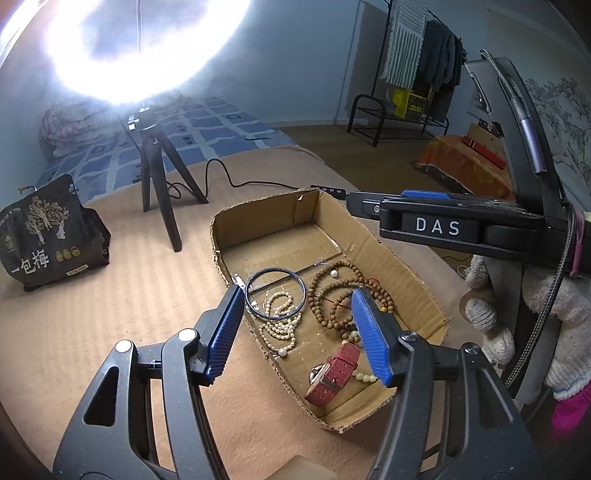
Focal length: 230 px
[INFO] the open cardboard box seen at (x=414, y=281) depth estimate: 9 in
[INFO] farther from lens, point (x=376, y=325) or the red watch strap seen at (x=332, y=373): the red watch strap seen at (x=332, y=373)
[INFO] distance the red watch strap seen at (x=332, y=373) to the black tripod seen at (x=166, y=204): 11 in
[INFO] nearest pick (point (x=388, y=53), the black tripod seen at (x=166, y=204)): the black tripod seen at (x=166, y=204)
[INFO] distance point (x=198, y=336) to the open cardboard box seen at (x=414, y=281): 9 in
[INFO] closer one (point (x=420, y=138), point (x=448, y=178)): point (x=448, y=178)
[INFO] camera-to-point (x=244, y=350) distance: 8 in
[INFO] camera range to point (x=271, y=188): 17 in
